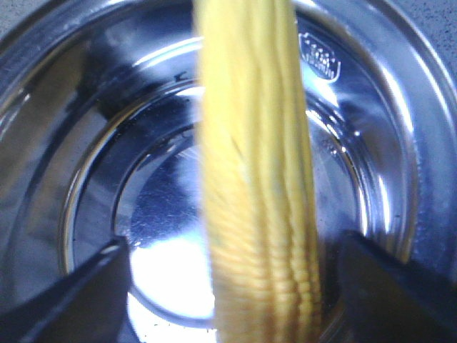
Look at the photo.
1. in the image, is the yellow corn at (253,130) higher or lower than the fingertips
higher
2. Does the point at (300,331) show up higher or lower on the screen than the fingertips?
lower
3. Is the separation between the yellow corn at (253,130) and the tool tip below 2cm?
no
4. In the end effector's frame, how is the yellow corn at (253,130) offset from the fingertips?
right 0.6cm, up 4.2cm and forward 0.9cm
